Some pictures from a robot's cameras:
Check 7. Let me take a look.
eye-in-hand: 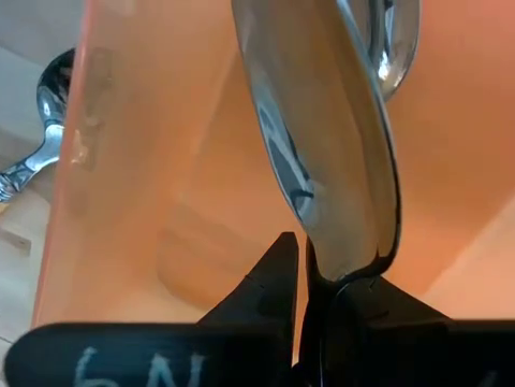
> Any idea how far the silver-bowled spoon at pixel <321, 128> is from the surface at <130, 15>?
Roughly 0.089 m.
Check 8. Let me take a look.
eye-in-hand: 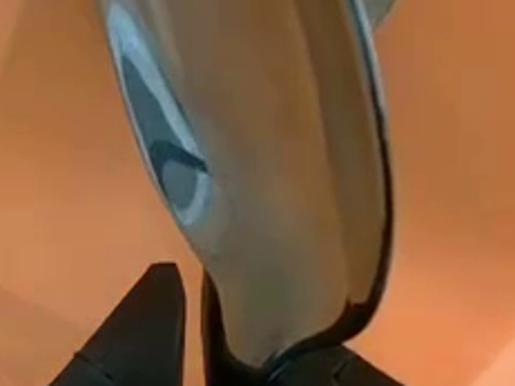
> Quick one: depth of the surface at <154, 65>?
Maybe 0.082 m.
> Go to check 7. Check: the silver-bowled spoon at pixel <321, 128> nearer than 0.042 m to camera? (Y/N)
N
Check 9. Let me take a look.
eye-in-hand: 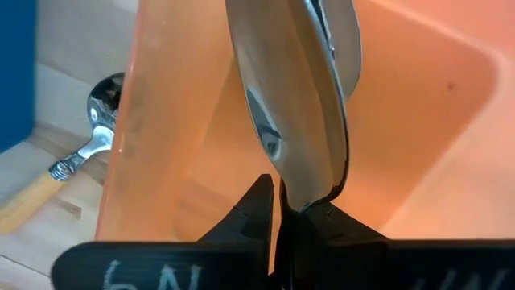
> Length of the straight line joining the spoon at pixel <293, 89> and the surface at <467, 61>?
approx 0.088 m
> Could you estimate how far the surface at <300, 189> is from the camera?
Roughly 0.077 m from the viewpoint.
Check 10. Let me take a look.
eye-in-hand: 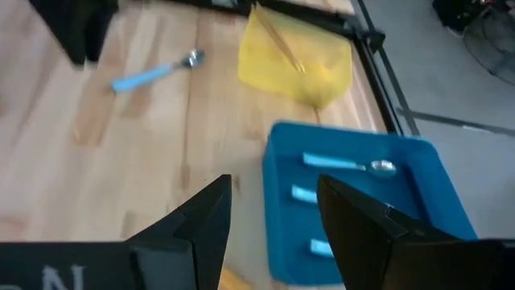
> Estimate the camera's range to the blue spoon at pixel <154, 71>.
I'd estimate 0.403 m.
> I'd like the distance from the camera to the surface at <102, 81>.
0.372 m or so.
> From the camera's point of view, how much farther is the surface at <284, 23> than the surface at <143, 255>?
Close to 0.420 m.
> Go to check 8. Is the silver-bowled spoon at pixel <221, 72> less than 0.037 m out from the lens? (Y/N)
N
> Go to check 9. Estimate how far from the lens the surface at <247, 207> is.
I'd say 0.075 m.
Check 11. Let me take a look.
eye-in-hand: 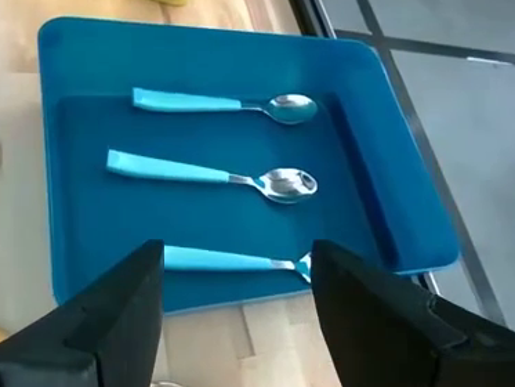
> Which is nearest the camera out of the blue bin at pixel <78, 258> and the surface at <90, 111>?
The blue bin at pixel <78, 258> sits closer.
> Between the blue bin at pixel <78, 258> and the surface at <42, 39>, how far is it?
0.135 m
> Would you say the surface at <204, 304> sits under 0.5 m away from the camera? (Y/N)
Y
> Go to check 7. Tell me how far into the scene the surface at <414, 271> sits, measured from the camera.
Close to 0.138 m.
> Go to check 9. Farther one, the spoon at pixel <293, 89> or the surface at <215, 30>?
My answer is the surface at <215, 30>.
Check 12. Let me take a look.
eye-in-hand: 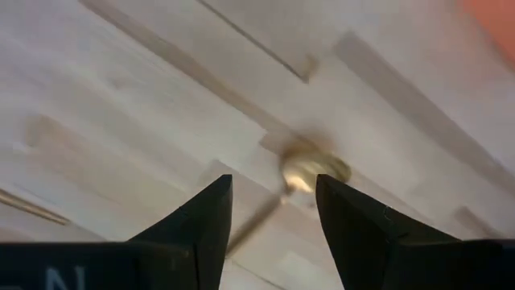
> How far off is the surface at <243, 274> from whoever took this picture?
Its depth is about 0.269 m.
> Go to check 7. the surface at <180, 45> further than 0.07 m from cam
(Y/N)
Y
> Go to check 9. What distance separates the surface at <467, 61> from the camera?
It's 0.107 m away.
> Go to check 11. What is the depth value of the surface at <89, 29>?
Estimated at 0.270 m.
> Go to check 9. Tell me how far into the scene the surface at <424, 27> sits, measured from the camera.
0.106 m.
